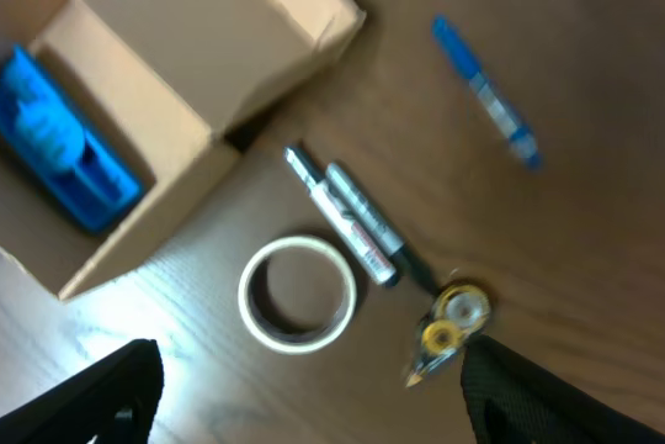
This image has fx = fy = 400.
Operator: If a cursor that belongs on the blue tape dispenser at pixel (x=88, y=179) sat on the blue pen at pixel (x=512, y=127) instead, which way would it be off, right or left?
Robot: right
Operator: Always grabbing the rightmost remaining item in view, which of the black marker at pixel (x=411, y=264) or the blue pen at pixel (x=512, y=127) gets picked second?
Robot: the black marker
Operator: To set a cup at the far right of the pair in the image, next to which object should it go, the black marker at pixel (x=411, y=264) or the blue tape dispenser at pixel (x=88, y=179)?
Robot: the black marker
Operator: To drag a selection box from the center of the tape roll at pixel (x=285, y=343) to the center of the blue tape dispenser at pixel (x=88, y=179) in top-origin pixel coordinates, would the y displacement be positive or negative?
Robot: negative
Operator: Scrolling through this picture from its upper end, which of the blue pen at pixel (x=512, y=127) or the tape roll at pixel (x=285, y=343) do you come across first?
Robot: the blue pen
